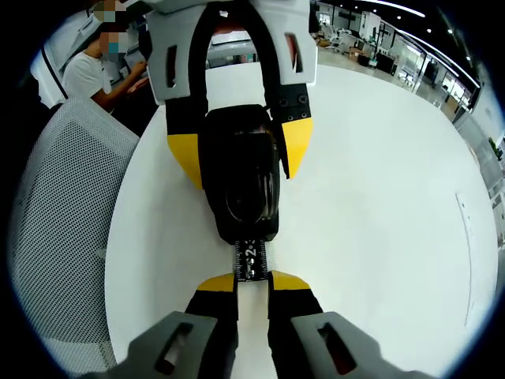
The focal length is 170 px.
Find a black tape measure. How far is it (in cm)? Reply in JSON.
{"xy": [251, 268], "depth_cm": 11.4}
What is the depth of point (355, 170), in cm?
16.7
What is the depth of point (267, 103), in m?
0.10
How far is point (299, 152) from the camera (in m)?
0.11
